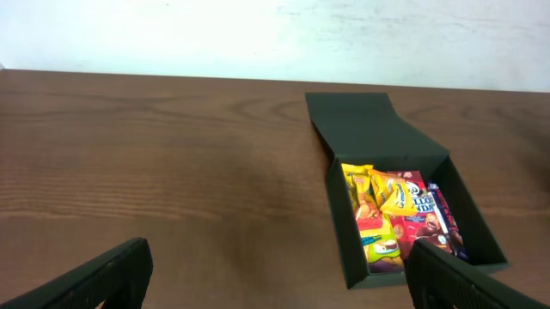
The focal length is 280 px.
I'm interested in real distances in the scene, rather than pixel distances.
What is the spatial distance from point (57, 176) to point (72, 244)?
13.6 centimetres

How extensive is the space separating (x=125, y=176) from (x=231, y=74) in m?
0.344

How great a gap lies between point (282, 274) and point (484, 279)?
37.1 centimetres

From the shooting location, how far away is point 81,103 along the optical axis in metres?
0.573

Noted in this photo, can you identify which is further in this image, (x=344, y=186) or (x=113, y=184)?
(x=113, y=184)

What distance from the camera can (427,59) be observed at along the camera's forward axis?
667 mm

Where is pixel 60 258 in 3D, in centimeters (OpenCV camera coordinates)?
(-30.8, 14.7, 39.3)

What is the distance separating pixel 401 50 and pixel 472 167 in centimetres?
30.3

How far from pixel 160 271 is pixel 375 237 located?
314 mm

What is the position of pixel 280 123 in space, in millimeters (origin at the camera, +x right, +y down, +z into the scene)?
(8, -67, 584)

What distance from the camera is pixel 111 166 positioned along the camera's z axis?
1.605ft

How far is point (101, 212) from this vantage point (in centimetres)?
43.9

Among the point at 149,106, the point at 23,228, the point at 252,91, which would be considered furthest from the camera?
the point at 252,91

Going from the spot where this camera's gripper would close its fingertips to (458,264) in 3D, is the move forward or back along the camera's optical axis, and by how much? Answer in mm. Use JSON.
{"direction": "back", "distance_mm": 23}

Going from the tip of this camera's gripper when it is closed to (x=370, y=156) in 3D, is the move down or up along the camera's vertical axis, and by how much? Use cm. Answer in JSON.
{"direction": "up", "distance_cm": 3.2}

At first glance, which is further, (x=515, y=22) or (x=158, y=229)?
(x=515, y=22)

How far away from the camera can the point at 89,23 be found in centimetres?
57.4

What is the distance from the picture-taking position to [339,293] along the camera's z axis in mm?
395

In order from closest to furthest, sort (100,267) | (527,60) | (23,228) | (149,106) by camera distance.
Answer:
1. (100,267)
2. (23,228)
3. (149,106)
4. (527,60)

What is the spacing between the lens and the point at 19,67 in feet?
2.115

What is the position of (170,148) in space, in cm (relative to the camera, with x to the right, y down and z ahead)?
(-19.9, -1.2, 52.2)

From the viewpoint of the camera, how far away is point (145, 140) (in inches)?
20.87

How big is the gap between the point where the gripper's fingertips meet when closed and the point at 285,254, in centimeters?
34.8

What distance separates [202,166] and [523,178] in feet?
2.055

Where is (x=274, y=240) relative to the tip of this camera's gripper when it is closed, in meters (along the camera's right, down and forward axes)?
(-0.003, 0.099, 0.339)

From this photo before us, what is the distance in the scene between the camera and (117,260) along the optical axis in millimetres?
77

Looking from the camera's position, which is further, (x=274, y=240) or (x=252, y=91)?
(x=252, y=91)
